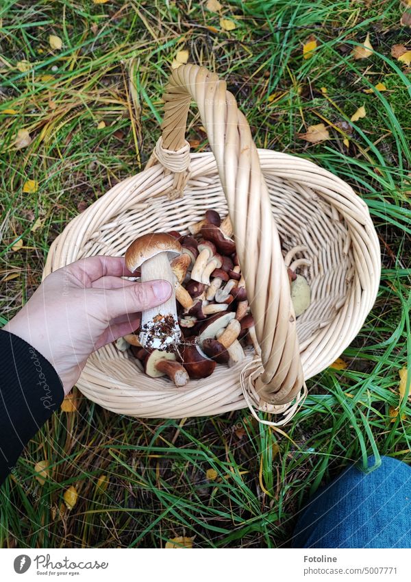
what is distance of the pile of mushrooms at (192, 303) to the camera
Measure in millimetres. About 711 millimetres.
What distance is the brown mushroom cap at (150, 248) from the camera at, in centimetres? About 62.6 centimetres.
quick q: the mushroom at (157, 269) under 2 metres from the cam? Yep.
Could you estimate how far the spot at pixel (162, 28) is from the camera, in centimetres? About 92.6 centimetres.
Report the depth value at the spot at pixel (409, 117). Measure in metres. About 0.837 metres.
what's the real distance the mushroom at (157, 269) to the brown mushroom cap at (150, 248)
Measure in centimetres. About 3.1 centimetres.
